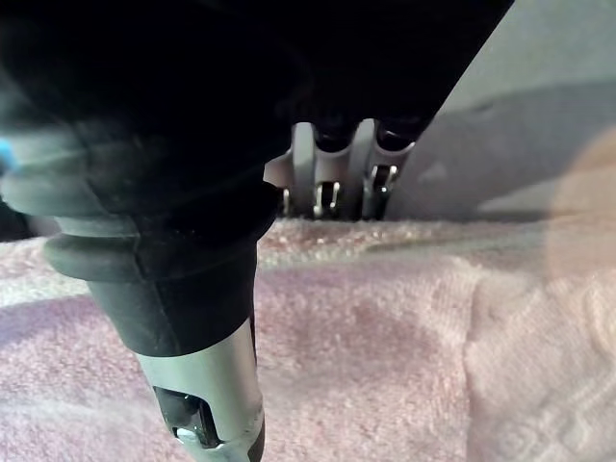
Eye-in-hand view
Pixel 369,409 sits one hundred fifty-nine millimetres from the camera.
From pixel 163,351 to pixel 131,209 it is thirty-two millimetres.
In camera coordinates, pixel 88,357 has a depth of one hundred fifty-seven millimetres.
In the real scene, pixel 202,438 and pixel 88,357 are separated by one hundred twenty-one millimetres, point to point.
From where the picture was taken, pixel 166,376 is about sixty-seven millimetres away.
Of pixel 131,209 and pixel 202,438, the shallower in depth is pixel 131,209.
